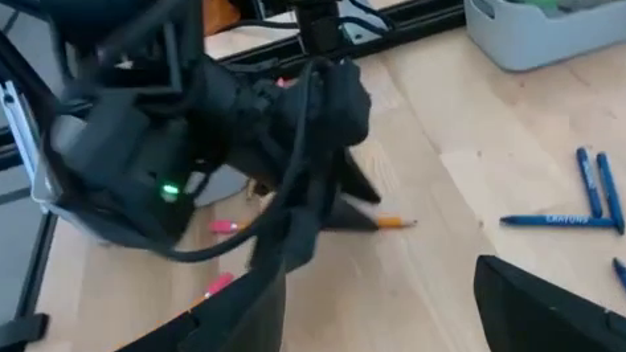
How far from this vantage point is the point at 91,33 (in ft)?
0.741

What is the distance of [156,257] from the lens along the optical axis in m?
0.422

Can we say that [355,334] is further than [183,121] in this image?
Yes

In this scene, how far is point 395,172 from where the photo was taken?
0.425m

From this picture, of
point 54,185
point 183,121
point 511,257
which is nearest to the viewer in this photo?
point 54,185

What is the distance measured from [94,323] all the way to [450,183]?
35.0cm

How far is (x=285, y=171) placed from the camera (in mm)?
291

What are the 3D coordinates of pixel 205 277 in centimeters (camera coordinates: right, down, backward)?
(-9.7, 9.3, -39.2)

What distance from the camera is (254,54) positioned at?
59.4 cm

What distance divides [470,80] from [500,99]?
0.161 feet

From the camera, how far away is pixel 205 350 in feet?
0.199

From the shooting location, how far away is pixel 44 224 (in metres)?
0.494

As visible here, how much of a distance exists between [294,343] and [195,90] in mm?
204

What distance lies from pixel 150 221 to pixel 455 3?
52.4 centimetres

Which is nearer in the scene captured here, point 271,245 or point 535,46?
point 271,245

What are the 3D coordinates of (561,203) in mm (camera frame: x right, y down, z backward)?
(217, 23, -357)

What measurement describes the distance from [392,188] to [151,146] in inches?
9.71

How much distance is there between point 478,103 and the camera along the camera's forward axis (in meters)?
0.464

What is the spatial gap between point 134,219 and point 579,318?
20.2 cm

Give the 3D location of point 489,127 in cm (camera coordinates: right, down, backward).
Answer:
(18.3, -5.0, -43.7)

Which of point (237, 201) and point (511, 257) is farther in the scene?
point (237, 201)

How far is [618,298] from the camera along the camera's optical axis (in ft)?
0.963

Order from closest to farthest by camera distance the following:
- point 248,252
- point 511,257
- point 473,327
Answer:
point 473,327 → point 511,257 → point 248,252
